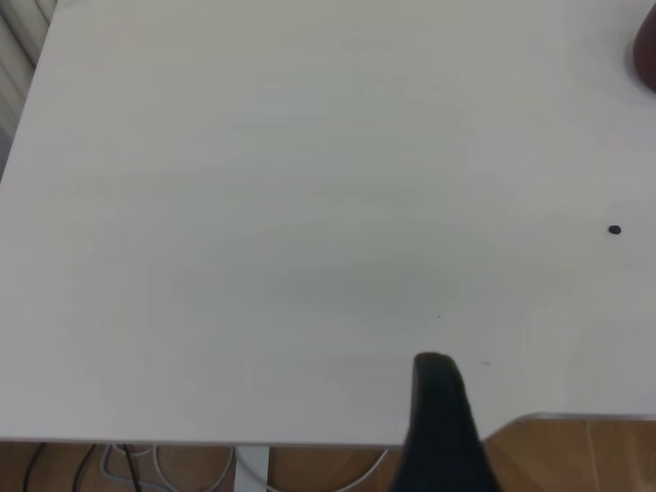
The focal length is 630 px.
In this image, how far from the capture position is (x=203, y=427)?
1.501 ft

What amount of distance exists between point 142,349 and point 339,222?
187 millimetres

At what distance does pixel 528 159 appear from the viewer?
0.549 metres

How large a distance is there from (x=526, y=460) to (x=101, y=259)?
1005 mm

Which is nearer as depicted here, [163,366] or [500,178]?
[163,366]

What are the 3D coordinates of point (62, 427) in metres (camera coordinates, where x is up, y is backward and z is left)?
(-0.128, -0.463, 0.199)

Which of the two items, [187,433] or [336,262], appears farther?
[336,262]

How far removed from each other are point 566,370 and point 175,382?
289mm

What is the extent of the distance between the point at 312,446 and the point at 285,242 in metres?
0.166

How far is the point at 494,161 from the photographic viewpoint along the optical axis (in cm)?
55.0

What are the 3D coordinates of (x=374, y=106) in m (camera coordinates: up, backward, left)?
(0.137, -0.583, -0.037)

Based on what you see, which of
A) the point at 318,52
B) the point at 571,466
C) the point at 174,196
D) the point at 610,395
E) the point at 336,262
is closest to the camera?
the point at 610,395

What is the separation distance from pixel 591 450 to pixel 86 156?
110.2cm

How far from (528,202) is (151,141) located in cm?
33.8

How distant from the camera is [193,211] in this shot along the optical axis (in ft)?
1.771

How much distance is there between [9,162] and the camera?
22.52 inches

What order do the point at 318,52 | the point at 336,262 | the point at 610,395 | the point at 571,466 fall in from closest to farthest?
the point at 610,395 < the point at 336,262 < the point at 318,52 < the point at 571,466

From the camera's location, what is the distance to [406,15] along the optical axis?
633 mm

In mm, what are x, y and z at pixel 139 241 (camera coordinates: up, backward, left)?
(10, -529, 164)

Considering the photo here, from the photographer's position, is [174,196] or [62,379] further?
[174,196]

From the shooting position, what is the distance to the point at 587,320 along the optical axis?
48.0 centimetres

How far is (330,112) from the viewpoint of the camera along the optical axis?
582mm

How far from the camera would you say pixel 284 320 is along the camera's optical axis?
0.491 metres
